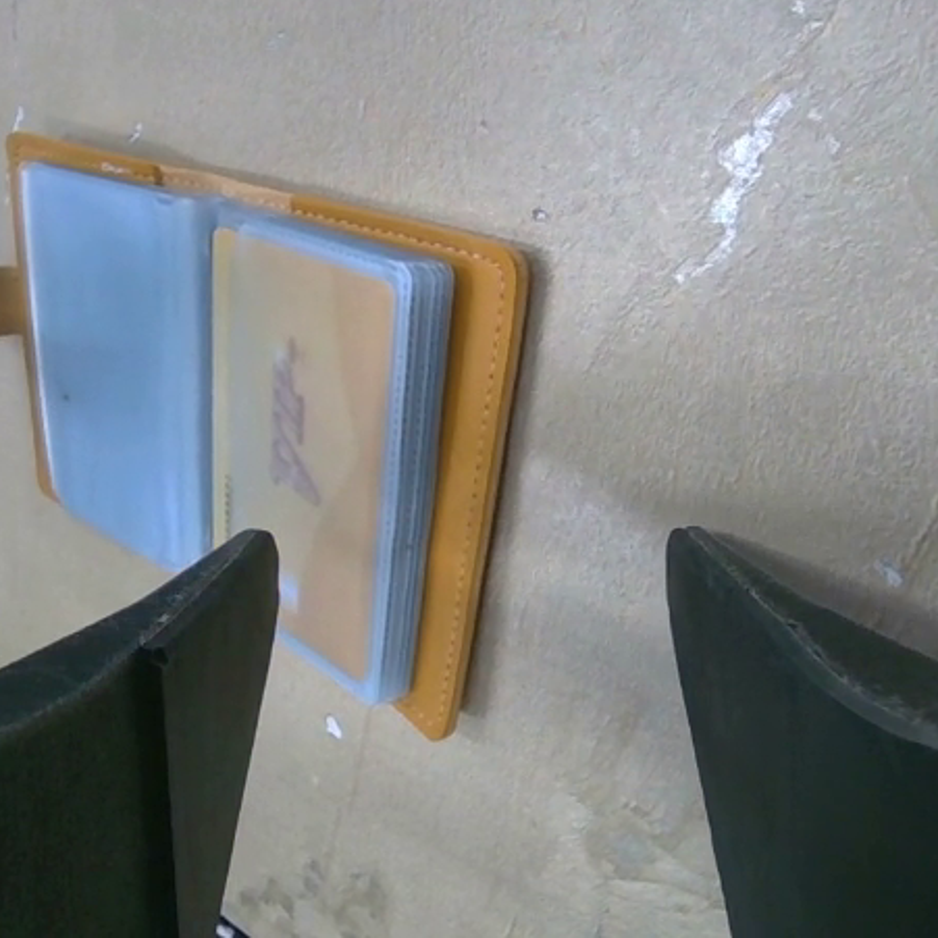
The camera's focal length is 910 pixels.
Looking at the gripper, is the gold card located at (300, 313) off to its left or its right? From what I can see, left.
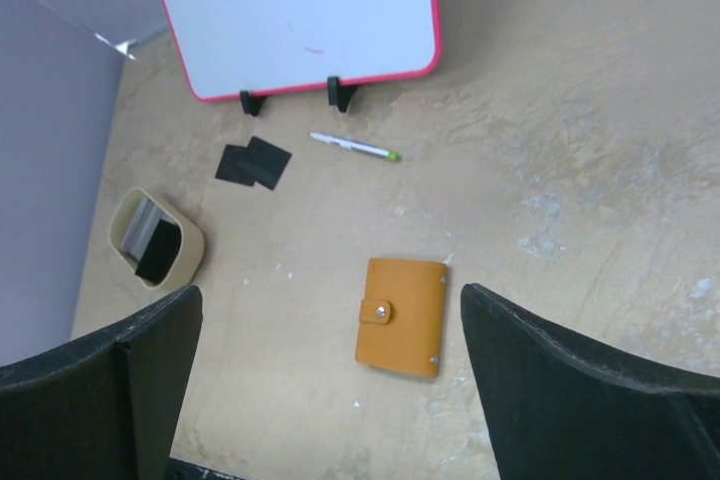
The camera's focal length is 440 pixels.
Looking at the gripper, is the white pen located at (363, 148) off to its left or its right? From what I can see, right.
